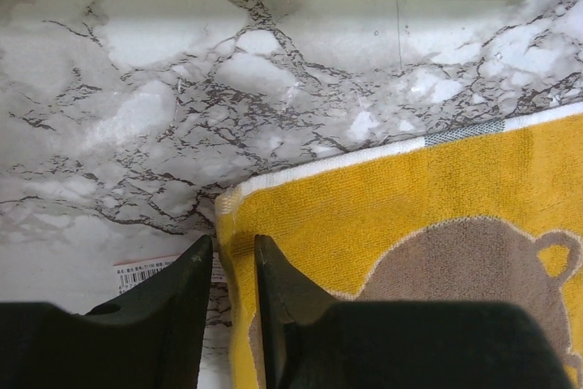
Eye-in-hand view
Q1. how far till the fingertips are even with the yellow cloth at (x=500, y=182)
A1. Something like 42 mm.

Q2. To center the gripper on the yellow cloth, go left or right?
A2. Going by the photo, right.

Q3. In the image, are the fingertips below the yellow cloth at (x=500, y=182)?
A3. Yes.

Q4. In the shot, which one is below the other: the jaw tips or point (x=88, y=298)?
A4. Point (x=88, y=298) appears below the jaw tips in the shot.

